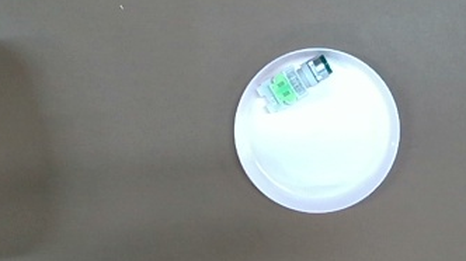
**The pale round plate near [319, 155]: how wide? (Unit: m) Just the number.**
0.184

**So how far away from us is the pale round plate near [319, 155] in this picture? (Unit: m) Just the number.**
0.621

